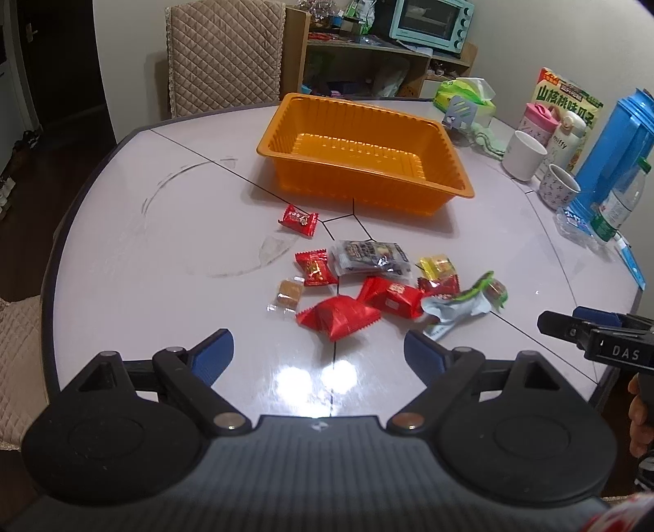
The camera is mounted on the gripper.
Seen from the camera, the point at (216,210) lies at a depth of 36.4 cm.
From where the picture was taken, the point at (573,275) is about 38.7 cm away.
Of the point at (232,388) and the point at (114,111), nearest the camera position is the point at (232,388).
